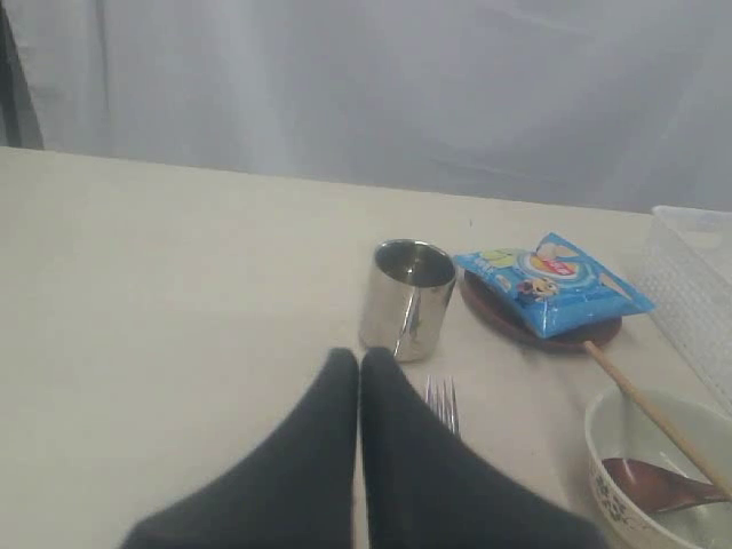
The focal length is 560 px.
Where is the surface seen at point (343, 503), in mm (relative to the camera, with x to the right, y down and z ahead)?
(-2, 28, 62)

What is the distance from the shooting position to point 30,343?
1.391 ft

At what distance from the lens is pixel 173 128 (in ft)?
3.391

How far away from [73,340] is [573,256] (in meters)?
0.450

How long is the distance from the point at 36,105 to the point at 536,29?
896 mm

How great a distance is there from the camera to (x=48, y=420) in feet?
1.213

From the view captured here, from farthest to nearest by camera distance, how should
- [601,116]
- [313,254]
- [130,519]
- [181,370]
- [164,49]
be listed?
[601,116] → [164,49] → [313,254] → [181,370] → [130,519]

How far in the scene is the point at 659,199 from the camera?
3.977ft

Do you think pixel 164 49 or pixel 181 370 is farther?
pixel 164 49

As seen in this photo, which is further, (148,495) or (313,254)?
(313,254)

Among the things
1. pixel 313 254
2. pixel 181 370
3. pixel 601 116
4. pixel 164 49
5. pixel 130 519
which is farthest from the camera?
pixel 601 116

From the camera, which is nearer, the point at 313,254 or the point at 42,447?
the point at 42,447

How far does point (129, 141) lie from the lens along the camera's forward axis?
1.038 m

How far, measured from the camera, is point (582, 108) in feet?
3.579

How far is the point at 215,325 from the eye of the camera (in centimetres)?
47.1

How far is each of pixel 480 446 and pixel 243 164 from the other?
81.2cm

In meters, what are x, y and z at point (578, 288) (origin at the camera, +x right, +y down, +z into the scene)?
(0.190, 0.035, 0.504)

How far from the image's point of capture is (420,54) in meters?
1.010

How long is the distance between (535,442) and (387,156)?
0.777 metres

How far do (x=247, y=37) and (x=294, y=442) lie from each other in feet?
3.232

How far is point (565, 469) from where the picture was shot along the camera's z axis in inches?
15.78

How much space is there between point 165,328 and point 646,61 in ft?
3.237

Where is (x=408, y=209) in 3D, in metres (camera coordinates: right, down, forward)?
(0.056, -0.050, 0.709)
